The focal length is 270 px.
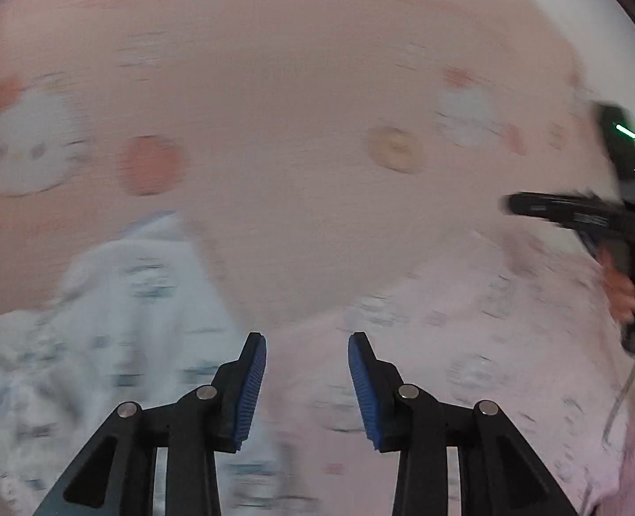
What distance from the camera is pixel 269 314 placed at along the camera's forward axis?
193 millimetres

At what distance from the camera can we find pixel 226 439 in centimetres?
5.9

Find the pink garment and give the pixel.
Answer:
(467,353)

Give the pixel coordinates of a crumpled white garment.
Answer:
(102,330)

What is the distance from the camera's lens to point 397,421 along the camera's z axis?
0.066 m

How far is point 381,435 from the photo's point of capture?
0.062m

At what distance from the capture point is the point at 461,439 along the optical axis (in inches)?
2.30

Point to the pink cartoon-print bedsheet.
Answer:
(289,108)

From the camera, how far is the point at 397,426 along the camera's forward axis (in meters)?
0.064

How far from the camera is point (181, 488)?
0.122ft

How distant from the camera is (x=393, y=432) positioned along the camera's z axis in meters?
0.062
